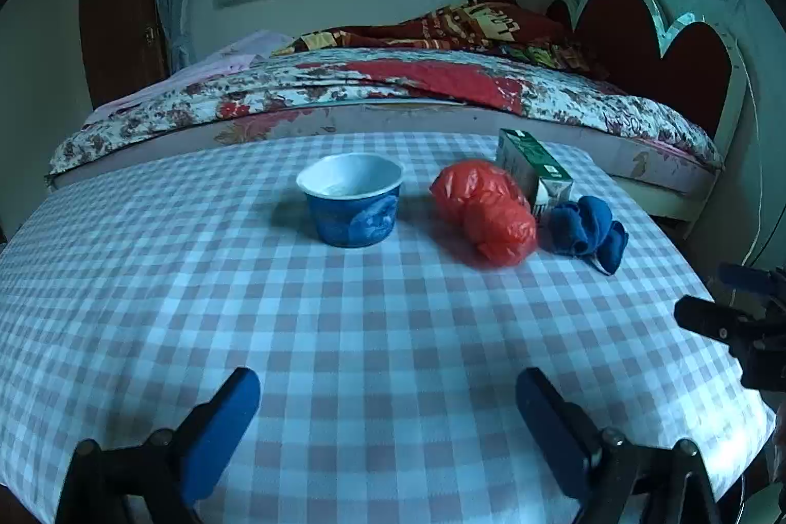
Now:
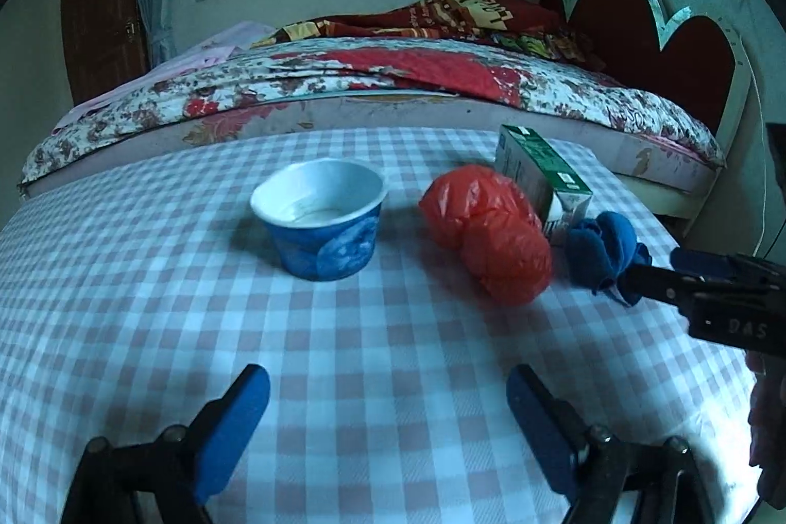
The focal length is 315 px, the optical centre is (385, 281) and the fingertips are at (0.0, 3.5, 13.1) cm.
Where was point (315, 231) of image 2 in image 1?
[350, 202]
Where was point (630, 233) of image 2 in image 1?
[606, 211]
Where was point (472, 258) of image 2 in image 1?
[471, 228]
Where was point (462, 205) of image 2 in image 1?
[463, 188]
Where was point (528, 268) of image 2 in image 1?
[515, 234]
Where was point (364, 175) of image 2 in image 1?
[386, 165]
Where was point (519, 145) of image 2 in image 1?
[514, 145]
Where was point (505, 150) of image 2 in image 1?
[503, 150]
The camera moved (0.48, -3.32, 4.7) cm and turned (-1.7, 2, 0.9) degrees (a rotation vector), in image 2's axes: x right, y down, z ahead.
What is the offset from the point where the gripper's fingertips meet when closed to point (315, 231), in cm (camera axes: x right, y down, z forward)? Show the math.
In image 1: (350, 202)
Lens distortion: small
Corrected for the turn = (350, 202) rotated by (1.7, -2, -0.9) degrees = (337, 192)
Parallax in y = 192 - 231 = -39 px
Pixels from centre = 192 - 281 = -89 px
Depth = (focal length * move down - pixels from centre * move ahead) / parallax = (315 * (-3.32) - (-89) * 4.7) / (-39) = (-1045.8 - (-418.3)) / (-39) = -627.5 / (-39) = 16.1 cm
Right of the camera = (x - centre x) * depth / focal length = (315 - 385) * 16.1 / 315 = -3.6 cm
Down from the camera = (y - centre y) * depth / focal length = (231 - 281) * 16.1 / 315 = -2.6 cm
From the fingertips = (right, down, depth) - fingertips = (-3.6, -2.6, 16.1) - (0.0, 3.5, 13.1) = (-3.6, -6.1, 3.0) cm
Would closing now pinch that exact spot? no
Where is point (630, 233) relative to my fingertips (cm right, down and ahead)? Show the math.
In image 1: (606, 211)
Lens distortion: too large to triangulate
Estimated depth ~ 17.2 cm
Right of the camera ~ 17.5 cm
Down from the camera ~ -3.4 cm
From the fingertips = (right, down, depth) - fingertips = (17.5, -3.4, 17.2) - (0.0, 3.5, 13.1) = (17.5, -6.9, 4.1) cm
Would closing now pinch that exact spot? no
